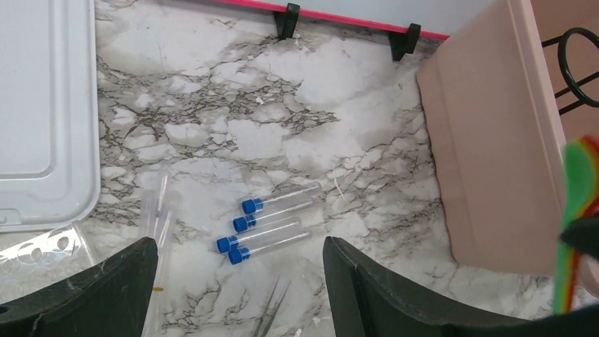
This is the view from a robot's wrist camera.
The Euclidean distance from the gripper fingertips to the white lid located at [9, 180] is eight inches.
